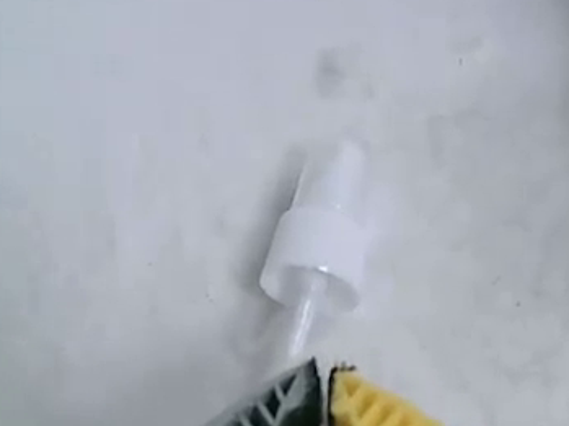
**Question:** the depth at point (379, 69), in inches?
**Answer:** Around 8.2 inches

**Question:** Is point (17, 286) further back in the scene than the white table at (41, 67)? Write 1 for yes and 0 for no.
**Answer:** 0

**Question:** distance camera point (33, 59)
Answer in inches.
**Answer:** Around 9.1 inches

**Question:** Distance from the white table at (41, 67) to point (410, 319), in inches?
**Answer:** Around 5.3 inches

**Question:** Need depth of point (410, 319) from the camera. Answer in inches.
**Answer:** Around 6.7 inches

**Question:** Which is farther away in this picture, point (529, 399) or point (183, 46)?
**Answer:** Point (183, 46)

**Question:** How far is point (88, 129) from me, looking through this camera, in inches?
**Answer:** Around 8.4 inches

